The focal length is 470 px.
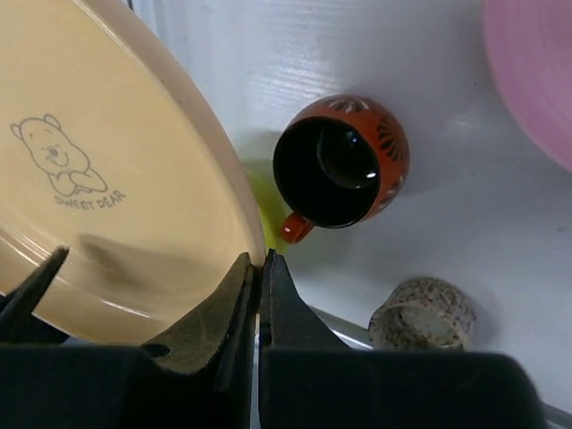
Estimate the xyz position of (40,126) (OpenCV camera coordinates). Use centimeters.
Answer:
(-8.8, -3.2, 16.4)

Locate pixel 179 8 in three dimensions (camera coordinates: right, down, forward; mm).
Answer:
(-83, -160, 355)

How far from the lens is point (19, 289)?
193mm

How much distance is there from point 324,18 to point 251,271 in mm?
229

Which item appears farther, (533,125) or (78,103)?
(533,125)

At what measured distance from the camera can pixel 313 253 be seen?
15.45 inches

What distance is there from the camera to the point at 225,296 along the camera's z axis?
102 millimetres

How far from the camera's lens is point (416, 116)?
11.65 inches

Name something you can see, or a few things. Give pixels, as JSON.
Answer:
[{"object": "probably upright grey-beige cup", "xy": [422, 311]}]

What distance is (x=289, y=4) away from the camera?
1.008ft

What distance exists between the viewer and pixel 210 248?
170 millimetres

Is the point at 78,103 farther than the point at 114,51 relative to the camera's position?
Yes

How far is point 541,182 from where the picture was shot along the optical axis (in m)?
0.274

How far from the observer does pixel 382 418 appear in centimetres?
3.1

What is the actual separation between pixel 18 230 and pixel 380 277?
25.3cm

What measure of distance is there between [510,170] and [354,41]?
0.412 ft

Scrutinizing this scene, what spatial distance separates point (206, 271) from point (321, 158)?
0.168m

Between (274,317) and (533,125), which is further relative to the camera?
(533,125)
